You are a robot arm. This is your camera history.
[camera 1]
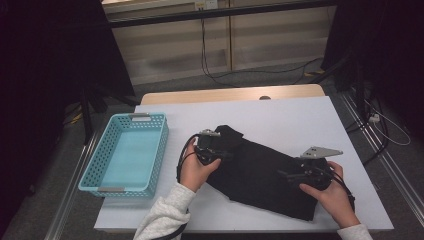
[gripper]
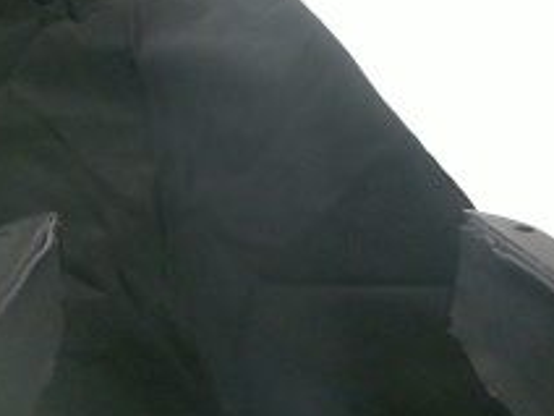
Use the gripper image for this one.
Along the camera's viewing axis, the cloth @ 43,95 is 178 millimeters out.
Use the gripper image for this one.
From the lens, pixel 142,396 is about 116 millimeters away.
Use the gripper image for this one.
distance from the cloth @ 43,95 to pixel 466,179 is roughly 133 millimeters
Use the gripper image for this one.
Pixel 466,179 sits 169 millimeters from the camera.
